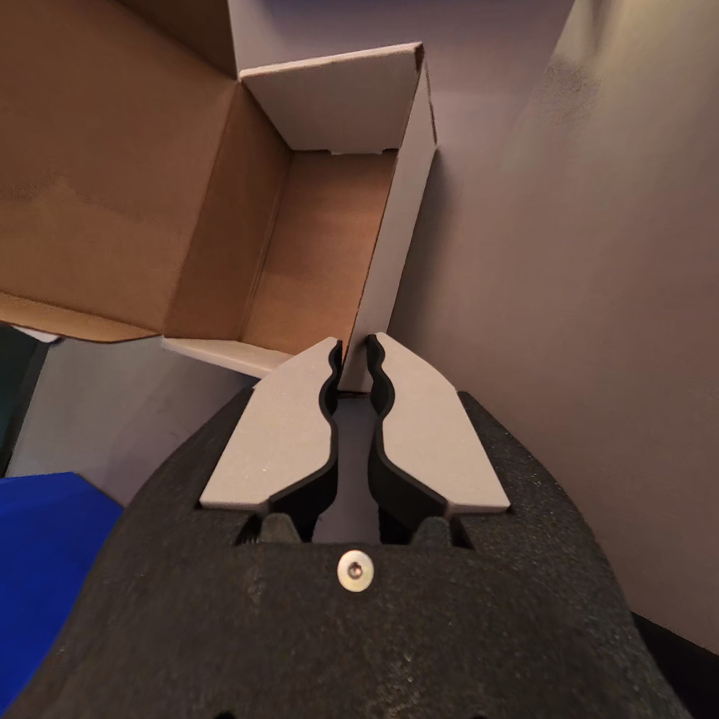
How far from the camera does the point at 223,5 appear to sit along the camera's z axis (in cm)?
13.1

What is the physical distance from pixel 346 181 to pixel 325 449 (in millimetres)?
183

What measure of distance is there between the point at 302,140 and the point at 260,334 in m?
0.130

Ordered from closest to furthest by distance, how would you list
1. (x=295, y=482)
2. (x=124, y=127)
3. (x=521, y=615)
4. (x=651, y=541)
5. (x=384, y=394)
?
(x=521, y=615), (x=295, y=482), (x=384, y=394), (x=651, y=541), (x=124, y=127)

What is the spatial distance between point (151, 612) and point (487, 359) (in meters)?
0.149

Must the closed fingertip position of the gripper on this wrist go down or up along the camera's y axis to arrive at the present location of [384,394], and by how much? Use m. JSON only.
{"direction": "down", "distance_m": 0.020}

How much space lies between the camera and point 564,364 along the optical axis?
14.0 centimetres

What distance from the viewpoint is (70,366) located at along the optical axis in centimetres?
27.8

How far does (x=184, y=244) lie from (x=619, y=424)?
0.227m

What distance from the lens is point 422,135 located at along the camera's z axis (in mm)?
150

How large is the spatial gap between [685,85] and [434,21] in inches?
5.67

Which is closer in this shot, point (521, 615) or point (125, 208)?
point (521, 615)

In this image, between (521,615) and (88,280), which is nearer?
(521,615)

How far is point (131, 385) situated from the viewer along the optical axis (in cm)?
24.4

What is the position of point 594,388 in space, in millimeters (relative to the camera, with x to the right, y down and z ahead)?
(105, 13, 135)

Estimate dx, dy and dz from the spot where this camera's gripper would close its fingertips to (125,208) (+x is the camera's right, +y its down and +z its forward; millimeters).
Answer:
(-112, -65, 2)

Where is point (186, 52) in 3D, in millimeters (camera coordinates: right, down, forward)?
(-84, -150, 147)

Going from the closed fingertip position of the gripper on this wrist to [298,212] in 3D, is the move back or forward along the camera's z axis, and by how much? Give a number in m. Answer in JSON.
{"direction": "forward", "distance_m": 0.061}

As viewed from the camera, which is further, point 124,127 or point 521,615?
point 124,127

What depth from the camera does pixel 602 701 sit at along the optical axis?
3.8cm

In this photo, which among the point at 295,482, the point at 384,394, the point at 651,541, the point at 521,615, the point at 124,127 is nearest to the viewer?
the point at 521,615

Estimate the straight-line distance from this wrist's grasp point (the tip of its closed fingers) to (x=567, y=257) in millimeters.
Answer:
110

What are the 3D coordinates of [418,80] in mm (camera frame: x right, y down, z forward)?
(26, -120, 130)

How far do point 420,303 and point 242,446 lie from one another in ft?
0.409

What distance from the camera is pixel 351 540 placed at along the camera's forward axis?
0.540 ft

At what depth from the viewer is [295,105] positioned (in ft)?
0.566

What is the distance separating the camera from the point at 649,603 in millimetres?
119
